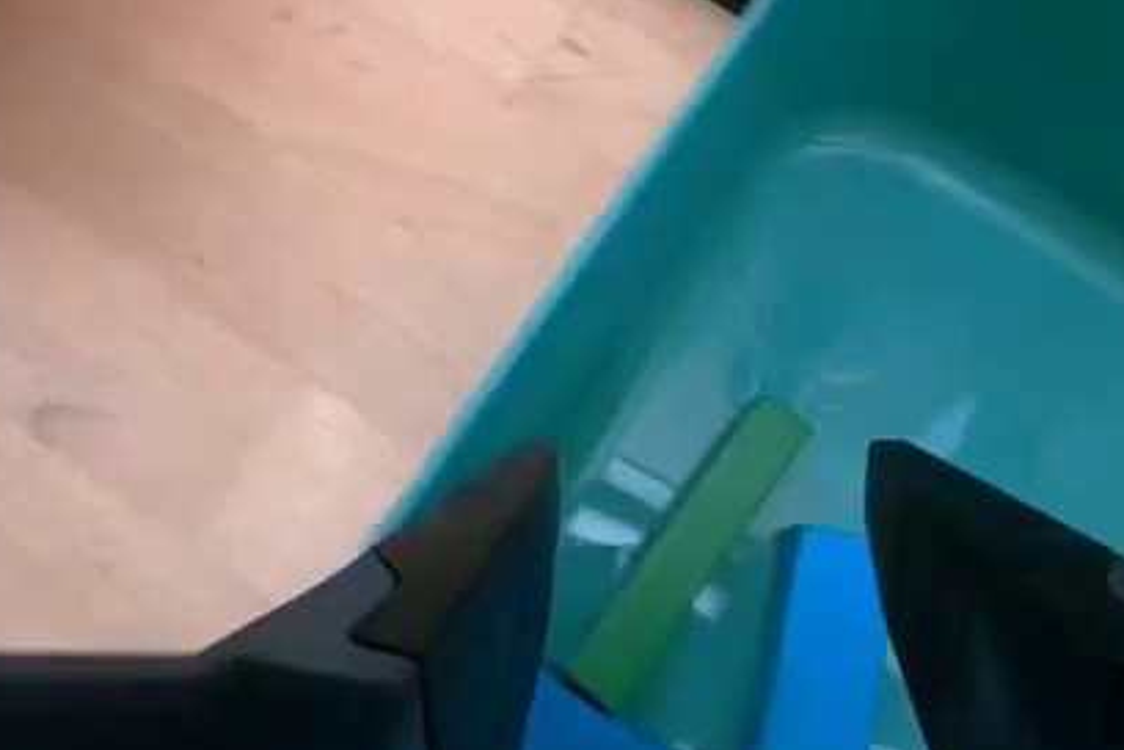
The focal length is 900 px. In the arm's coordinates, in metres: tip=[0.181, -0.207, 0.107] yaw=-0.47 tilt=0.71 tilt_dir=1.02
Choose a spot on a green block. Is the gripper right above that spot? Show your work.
Green block: pixel (690, 550)
Spot straight below the gripper: (644, 550)
Error right in the image ~ 0.010 m
Error up in the image ~ 0.000 m
Image right, in the arm's axes = (cos(yaw), sin(yaw)) = (cos(-0.47), sin(-0.47)) = (0.892, -0.453)
Image up, in the arm's axes = (-sin(yaw), cos(yaw)) = (0.453, 0.892)
Move = error right * image right + error up * image up = 0.010 * (0.892, -0.453) + 0.000 * (0.453, 0.892) = (0.009, -0.005) m
Goal = tip + move = (0.181, -0.207) + (0.009, -0.005) = (0.190, -0.212) m
Distance to move = sqrt(0.009**2 + (-0.005)**2) = 0.010 m
Lined up (within 0.02 m)? 0.010 < 0.02, so yes
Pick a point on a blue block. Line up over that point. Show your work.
Blue block: pixel (827, 643)
Spot straight below the gripper: (644, 550)
Error right in the image ~ 0.039 m
Error up in the image ~ -0.021 m
Image right, in the arm's axes = (cos(yaw), sin(yaw)) = (cos(-0.47), sin(-0.47)) = (0.892, -0.453)
Image up, in the arm's axes = (-sin(yaw), cos(yaw)) = (0.453, 0.892)
Move = error right * image right + error up * image up = 0.039 * (0.892, -0.453) + (-0.021) * (0.453, 0.892) = (0.025, -0.036) m
Goal = tip + move = (0.181, -0.207) + (0.025, -0.036) = (0.206, -0.243) m
Distance to move = sqrt(0.025**2 + (-0.036)**2) = 0.044 m
Lined up before the move (within 0.02 m)? 0.044 >= 0.02, so no
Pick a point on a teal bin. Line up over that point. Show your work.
Teal bin: pixel (984, 177)
Spot straight below the gripper: (644, 550)
Error right in the image ~ 0.098 m
Error up in the image ~ 0.103 m
Image right, in the arm's axes = (cos(yaw), sin(yaw)) = (cos(-0.47), sin(-0.47)) = (0.892, -0.453)
Image up, in the arm's axes = (-sin(yaw), cos(yaw)) = (0.453, 0.892)
Move = error right * image right + error up * image up = 0.098 * (0.892, -0.453) + 0.103 * (0.453, 0.892) = (0.134, 0.047) m
Goal = tip + move = (0.181, -0.207) + (0.134, 0.047) = (0.315, -0.160) m
Distance to move = sqrt(0.134**2 + 0.047**2) = 0.142 m
Lined up before the move (within 0.02 m)? 0.142 >= 0.02, so no
